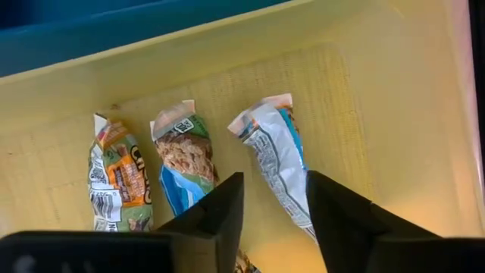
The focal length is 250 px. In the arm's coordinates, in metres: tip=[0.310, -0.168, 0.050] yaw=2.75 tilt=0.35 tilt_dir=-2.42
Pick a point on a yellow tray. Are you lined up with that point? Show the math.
Yellow tray: pixel (394, 98)
Spot straight below the gripper: (244, 161)
Offset right in the image ~ 0.120 m
Offset up in the image ~ 0.046 m
Image right, in the arm's axes = (cos(yaw), sin(yaw)) = (cos(2.75), sin(2.75)) = (-0.924, 0.382)
Image up, in the arm's axes = (-sin(yaw), cos(yaw)) = (-0.382, -0.924)
Move = offset right * image right + offset up * image up = 0.120 * (-0.924, 0.382) + 0.046 * (-0.382, -0.924) = (-0.128, 0.003) m
Target = tip + move = (0.310, -0.168) + (-0.128, 0.003) = (0.182, -0.165) m
Length of the move = sqrt((-0.128)**2 + 0.003**2) = 0.128 m
Lined up (within 0.02 m)? 0.128 >= 0.02, so no
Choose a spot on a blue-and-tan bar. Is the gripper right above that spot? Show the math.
Blue-and-tan bar: pixel (182, 163)
Spot straight below the gripper: (244, 161)
Offset right in the image ~ -0.041 m
Offset up in the image ~ 0.004 m
Image right, in the arm's axes = (cos(yaw), sin(yaw)) = (cos(2.75), sin(2.75)) = (-0.924, 0.382)
Image up, in the arm's axes = (-sin(yaw), cos(yaw)) = (-0.382, -0.924)
Move = offset right * image right + offset up * image up = -0.041 * (-0.924, 0.382) + 0.004 * (-0.382, -0.924) = (0.036, -0.019) m
Target = tip + move = (0.310, -0.168) + (0.036, -0.019) = (0.346, -0.187) m
Length of the move = sqrt(0.036**2 + (-0.019)**2) = 0.041 m
Lined up (within 0.02 m)? 0.041 >= 0.02, so no
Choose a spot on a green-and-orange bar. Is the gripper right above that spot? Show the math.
Green-and-orange bar: pixel (114, 178)
Spot straight below the gripper: (244, 161)
Offset right in the image ~ -0.078 m
Offset up in the image ~ -0.004 m
Image right, in the arm's axes = (cos(yaw), sin(yaw)) = (cos(2.75), sin(2.75)) = (-0.924, 0.382)
Image up, in the arm's axes = (-sin(yaw), cos(yaw)) = (-0.382, -0.924)
Move = offset right * image right + offset up * image up = -0.078 * (-0.924, 0.382) + (-0.004) * (-0.382, -0.924) = (0.074, -0.026) m
Target = tip + move = (0.310, -0.168) + (0.074, -0.026) = (0.384, -0.194) m
Length of the move = sqrt(0.074**2 + (-0.026)**2) = 0.078 m
Lined up (within 0.02 m)? 0.078 >= 0.02, so no
